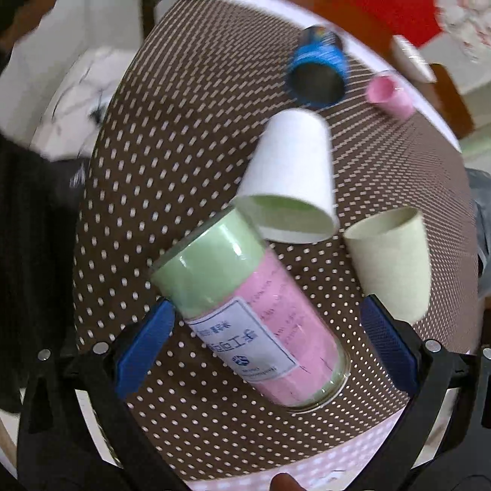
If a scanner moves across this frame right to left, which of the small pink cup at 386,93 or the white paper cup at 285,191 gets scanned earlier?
the small pink cup
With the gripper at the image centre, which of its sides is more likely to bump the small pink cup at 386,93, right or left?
right
